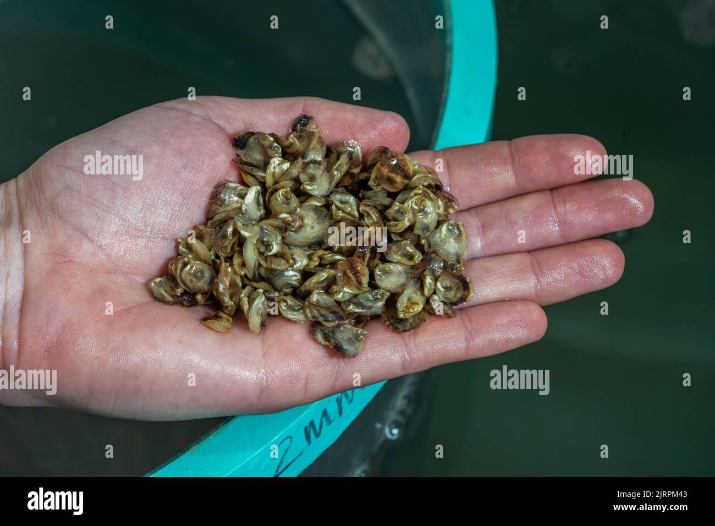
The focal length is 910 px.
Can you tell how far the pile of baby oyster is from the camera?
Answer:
Approximately 267 mm.
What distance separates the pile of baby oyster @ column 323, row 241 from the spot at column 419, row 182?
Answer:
Approximately 33 mm.
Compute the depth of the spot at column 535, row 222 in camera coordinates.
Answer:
Approximately 281 mm.
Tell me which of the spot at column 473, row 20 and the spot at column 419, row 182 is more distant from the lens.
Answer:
The spot at column 473, row 20.
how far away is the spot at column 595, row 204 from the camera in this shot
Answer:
Approximately 279 mm.
